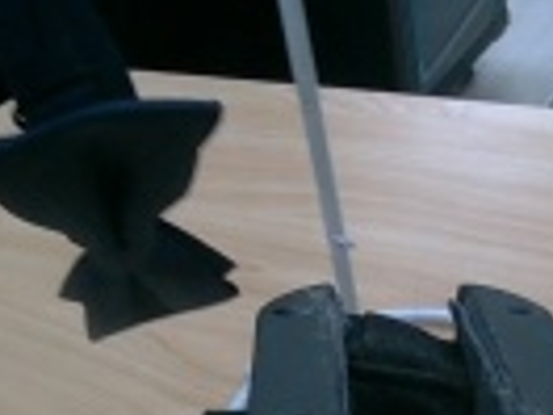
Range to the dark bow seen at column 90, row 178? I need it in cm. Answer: 19.9 centimeters.
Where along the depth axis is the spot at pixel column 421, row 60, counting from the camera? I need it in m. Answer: 1.806 meters.
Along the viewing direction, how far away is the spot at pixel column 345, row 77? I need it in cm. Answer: 163.5 centimeters.
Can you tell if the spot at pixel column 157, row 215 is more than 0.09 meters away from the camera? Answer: Yes.
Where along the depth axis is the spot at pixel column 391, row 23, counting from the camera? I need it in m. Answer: 1.629 meters.
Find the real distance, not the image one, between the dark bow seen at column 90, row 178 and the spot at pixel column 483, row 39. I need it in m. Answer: 1.994 meters.
